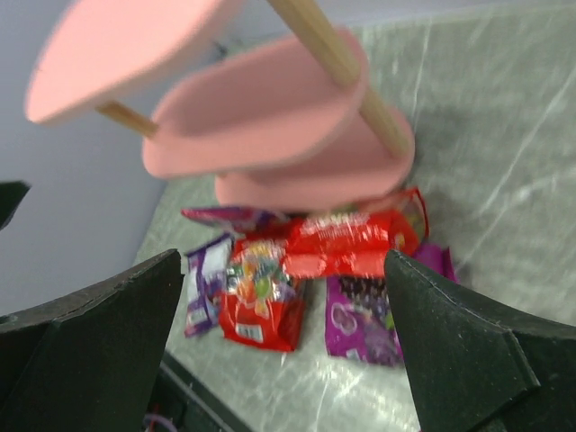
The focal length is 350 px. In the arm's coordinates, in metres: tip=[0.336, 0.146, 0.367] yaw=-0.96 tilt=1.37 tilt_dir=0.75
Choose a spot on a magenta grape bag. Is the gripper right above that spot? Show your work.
Magenta grape bag: pixel (361, 333)
Spot straight below the gripper: (462, 340)
Offset right in the picture ≈ -0.098 m
Offset up in the picture ≈ 0.009 m
Picture right, in the arm's axes = (cos(yaw), sin(yaw)) = (cos(-0.96), sin(-0.96)) = (0.574, -0.819)
Picture up, in the arm's axes = (-sin(yaw), cos(yaw)) = (0.819, 0.574)
Move = offset right · picture right + offset up · picture up = -0.098 · (0.574, -0.819) + 0.009 · (0.819, 0.574) = (-0.049, 0.085) m
Target = tip + move = (0.336, 0.146) + (-0.049, 0.085) = (0.287, 0.231) m
Length of the move = √((-0.049)² + 0.085²) = 0.098 m
Lined up (within 0.02 m)? 0.098 ≥ 0.02, so no
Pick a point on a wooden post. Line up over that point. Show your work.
Wooden post: pixel (302, 15)
Spot straight below the gripper: (462, 340)
Offset right in the picture ≈ -0.019 m
Offset up in the picture ≈ 0.229 m
Picture right, in the arm's axes = (cos(yaw), sin(yaw)) = (cos(-0.96), sin(-0.96)) = (0.574, -0.819)
Picture up, in the arm's axes = (-sin(yaw), cos(yaw)) = (0.819, 0.574)
Move = offset right · picture right + offset up · picture up = -0.019 · (0.574, -0.819) + 0.229 · (0.819, 0.574) = (0.177, 0.147) m
Target = tip + move = (0.336, 0.146) + (0.177, 0.147) = (0.513, 0.293) m
Length of the move = √(0.177² + 0.147²) = 0.230 m
Lined up before the move (within 0.02 m)? 0.230 ≥ 0.02, so no
